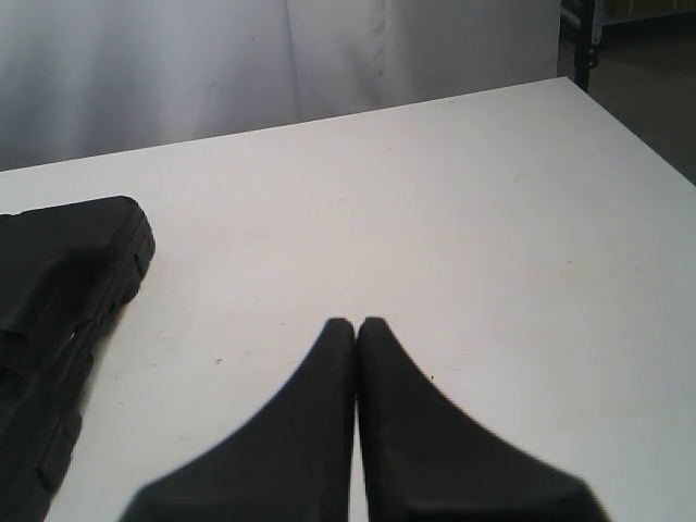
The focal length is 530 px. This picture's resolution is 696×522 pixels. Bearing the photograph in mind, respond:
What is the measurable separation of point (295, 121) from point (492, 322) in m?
0.551

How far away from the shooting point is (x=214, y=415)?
332mm

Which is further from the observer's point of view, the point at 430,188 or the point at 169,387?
the point at 430,188

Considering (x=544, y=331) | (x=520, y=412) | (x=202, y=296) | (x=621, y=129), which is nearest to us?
(x=520, y=412)

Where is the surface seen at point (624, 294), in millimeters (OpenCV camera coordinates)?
(188, 38, 366)

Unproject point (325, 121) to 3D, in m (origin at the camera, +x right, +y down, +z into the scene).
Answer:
(-0.026, -0.148, 0.674)

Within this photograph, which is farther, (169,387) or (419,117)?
(419,117)

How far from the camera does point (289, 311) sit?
1.307 feet

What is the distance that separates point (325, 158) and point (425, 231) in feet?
0.600

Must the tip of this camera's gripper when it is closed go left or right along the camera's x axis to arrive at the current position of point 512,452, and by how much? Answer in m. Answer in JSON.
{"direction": "right", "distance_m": 0.018}

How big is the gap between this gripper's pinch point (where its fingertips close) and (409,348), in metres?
0.240

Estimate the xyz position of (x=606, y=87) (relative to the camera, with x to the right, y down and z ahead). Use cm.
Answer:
(106.0, -61.7, 221.0)

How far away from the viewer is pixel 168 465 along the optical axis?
1.013 feet

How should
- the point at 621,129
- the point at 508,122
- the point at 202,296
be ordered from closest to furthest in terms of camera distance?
the point at 202,296, the point at 621,129, the point at 508,122

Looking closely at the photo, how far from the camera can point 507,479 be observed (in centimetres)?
5.7

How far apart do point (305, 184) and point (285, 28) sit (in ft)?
1.048

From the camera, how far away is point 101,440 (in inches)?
12.95

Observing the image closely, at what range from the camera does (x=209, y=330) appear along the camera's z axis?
39.4cm

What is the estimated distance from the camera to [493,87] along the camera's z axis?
821mm

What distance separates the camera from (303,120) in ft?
2.708

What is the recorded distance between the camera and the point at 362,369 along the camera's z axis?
9.7 centimetres

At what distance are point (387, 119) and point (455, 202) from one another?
0.206 m

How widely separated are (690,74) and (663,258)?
7.403 ft

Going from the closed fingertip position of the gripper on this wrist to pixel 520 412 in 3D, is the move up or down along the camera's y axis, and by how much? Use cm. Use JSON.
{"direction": "down", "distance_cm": 6.5}

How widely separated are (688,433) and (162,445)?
0.291 metres

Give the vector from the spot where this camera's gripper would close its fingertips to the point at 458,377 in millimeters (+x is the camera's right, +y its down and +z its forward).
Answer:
(67, 52, 209)
